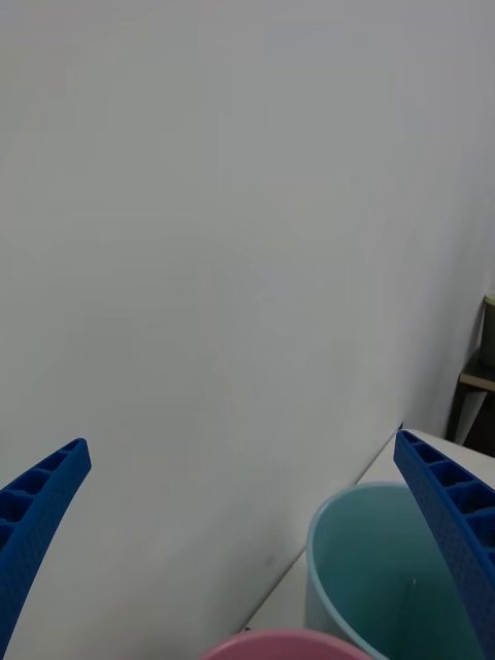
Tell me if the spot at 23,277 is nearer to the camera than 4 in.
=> Nope
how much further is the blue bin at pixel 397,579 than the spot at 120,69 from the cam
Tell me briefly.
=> The blue bin at pixel 397,579 is farther by 6.9 in.
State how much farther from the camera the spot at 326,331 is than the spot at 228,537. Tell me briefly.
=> Depth difference is 2.4 in.
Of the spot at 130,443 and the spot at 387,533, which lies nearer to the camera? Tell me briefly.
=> That's the spot at 130,443.
